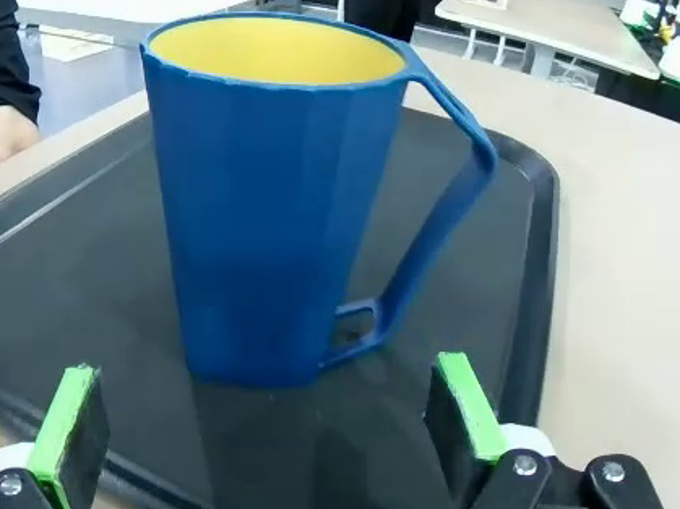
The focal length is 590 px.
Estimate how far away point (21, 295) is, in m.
0.240
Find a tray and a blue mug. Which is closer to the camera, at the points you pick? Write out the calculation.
Tray: at (318, 474), depth ≈ 17.8 cm
Blue mug: at (275, 106), depth ≈ 13.8 cm
Depths: 13.8 < 17.8
Closer: blue mug
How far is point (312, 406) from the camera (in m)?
0.202
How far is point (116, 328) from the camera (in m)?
0.229
